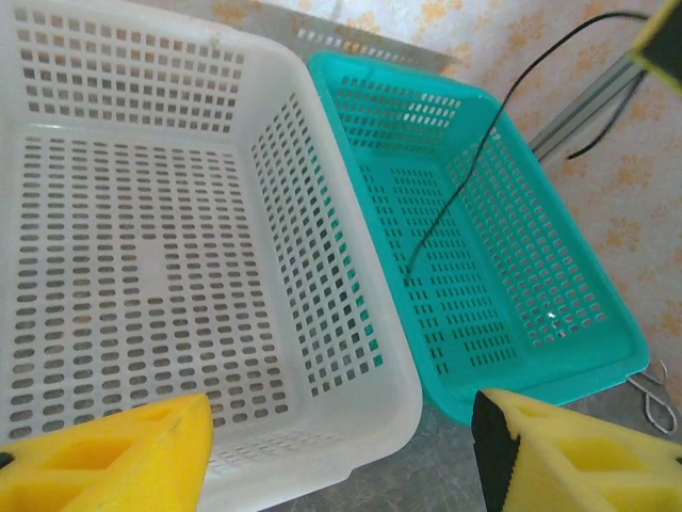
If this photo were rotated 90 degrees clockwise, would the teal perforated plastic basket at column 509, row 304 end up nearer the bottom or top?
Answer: Bottom.
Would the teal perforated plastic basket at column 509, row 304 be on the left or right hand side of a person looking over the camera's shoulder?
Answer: Right.
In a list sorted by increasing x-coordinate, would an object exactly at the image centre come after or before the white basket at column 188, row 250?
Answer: After.
